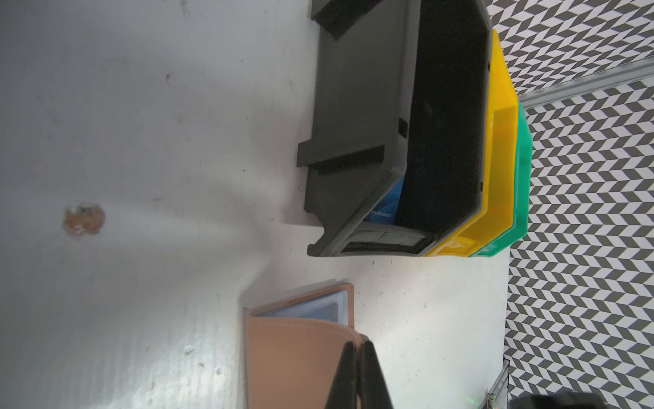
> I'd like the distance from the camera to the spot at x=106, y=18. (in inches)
3.5
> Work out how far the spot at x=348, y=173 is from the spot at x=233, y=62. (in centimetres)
8.3
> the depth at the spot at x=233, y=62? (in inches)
4.8
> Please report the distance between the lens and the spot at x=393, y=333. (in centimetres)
24.2
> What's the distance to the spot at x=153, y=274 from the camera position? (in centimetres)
10.1
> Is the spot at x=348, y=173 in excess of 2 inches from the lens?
Yes.
